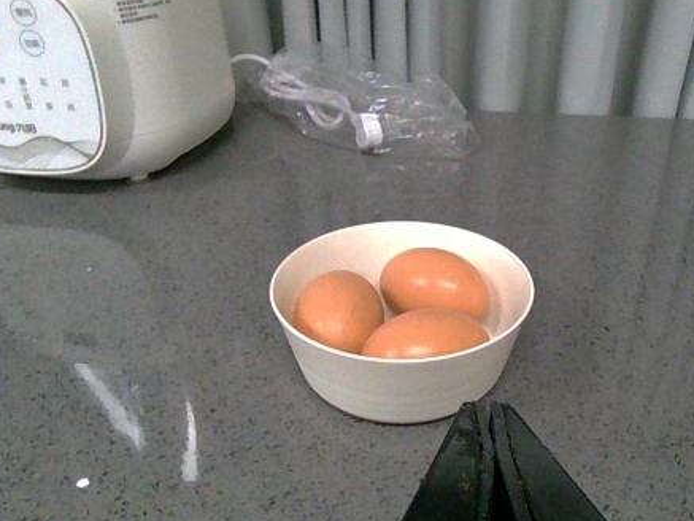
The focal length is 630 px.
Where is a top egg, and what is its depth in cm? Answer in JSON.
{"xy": [424, 278], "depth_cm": 30.5}
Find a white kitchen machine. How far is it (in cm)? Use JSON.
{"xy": [72, 53], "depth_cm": 41.2}
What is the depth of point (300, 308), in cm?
28.6
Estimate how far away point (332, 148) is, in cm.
57.7
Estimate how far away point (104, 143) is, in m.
0.444
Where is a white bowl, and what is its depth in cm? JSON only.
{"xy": [372, 389], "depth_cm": 25.2}
